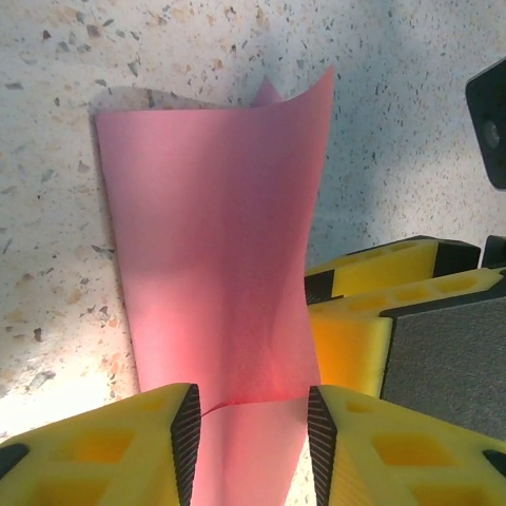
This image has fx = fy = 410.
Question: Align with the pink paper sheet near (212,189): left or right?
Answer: Left, that's it.

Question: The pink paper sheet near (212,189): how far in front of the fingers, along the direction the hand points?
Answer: 50 millimetres along the approach axis.

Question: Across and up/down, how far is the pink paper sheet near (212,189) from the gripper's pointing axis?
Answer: Go 13 millimetres to the left and 34 millimetres up.

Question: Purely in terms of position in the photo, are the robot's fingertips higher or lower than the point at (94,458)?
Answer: In the photo, the robot's fingertips appear higher than the point at (94,458).

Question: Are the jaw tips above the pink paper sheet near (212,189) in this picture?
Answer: No.

